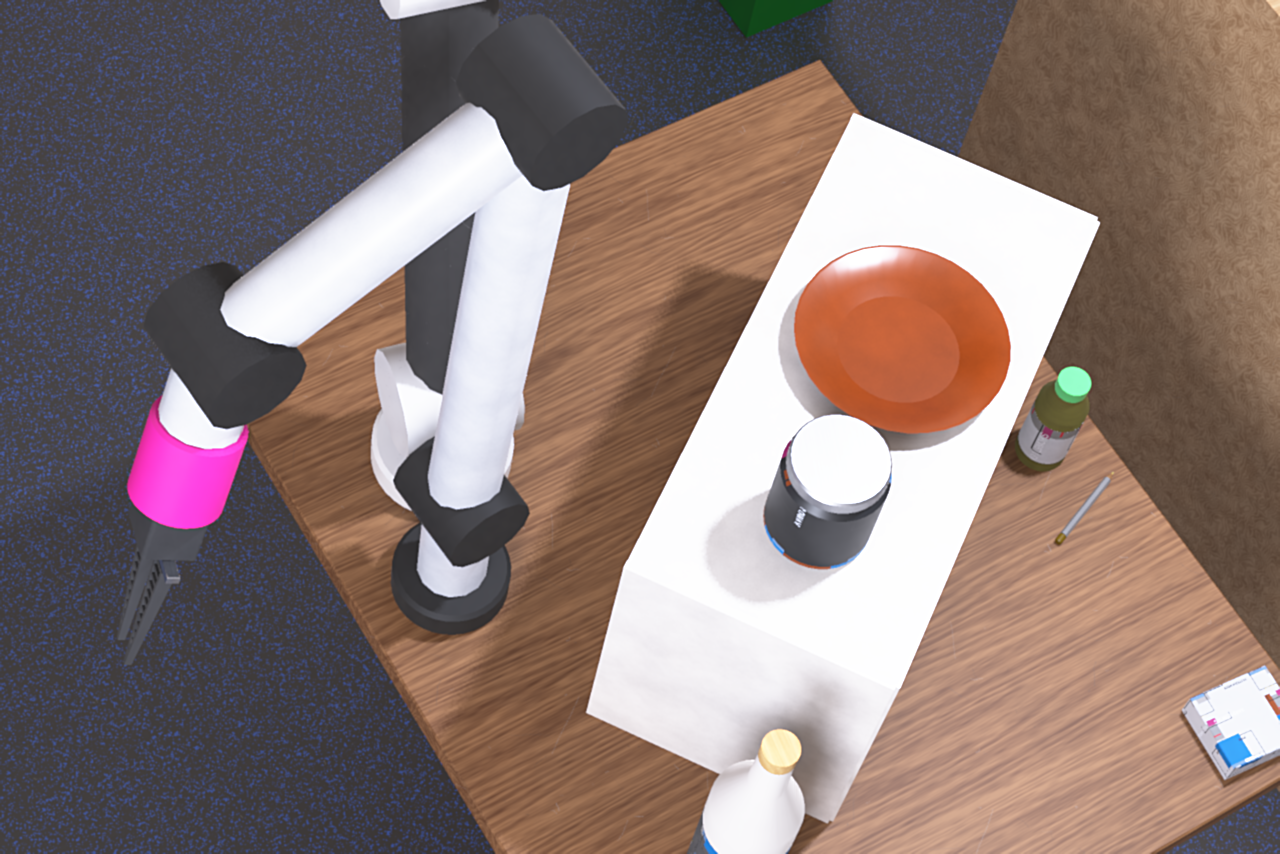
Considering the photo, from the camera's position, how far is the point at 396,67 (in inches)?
135.99

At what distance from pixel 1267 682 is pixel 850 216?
0.571m

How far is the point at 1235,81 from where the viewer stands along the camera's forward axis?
2.608 meters

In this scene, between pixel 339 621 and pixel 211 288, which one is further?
pixel 339 621

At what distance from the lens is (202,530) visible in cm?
196.3

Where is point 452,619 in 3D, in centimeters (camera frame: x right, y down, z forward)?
(-16.3, 16.7, 232.6)

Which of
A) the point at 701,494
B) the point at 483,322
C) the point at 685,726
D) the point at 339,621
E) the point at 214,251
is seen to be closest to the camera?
the point at 483,322

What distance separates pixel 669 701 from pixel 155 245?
128.4 centimetres

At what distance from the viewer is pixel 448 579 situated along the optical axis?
2305mm

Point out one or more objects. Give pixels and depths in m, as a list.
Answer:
- box (1238, 721): 2.376 m
- bottle (754, 803): 2.062 m

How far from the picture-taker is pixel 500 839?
2266 mm

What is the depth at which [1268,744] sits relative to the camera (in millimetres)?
2368

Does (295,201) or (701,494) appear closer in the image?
(701,494)

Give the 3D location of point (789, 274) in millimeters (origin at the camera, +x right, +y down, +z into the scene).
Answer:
(125, -128, 2245)

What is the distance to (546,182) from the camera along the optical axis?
1.781m

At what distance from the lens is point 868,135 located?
2327 mm

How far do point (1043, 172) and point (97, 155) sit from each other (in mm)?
1178

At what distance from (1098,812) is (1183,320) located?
2.328 ft
